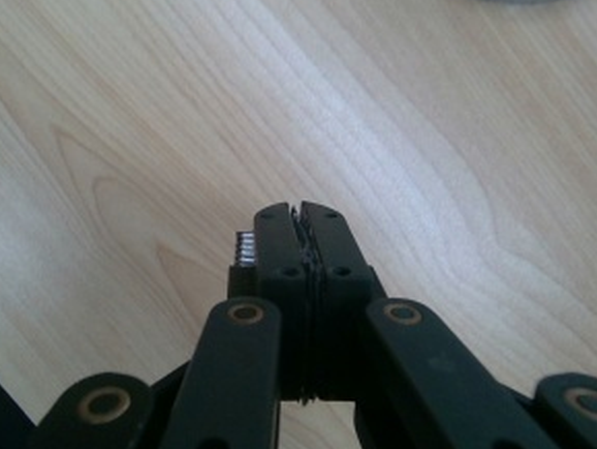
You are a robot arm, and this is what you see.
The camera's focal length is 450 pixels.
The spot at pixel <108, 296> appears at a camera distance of 20.2cm.
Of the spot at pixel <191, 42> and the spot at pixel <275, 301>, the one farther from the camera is the spot at pixel <191, 42>.
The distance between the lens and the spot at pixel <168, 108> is 20.0cm.
